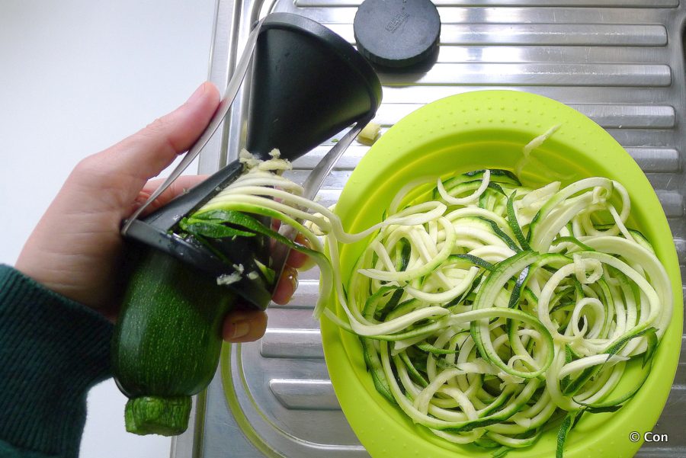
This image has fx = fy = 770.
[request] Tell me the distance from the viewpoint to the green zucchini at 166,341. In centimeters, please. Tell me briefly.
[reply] Around 36.9cm.
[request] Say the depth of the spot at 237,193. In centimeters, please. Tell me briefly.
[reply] 37.6cm.
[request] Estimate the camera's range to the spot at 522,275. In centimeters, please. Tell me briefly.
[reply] 40.6cm.
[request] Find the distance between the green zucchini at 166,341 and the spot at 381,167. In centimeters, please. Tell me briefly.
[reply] approx 15.4cm
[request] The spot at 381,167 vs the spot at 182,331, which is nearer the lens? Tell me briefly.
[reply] The spot at 182,331 sits closer.
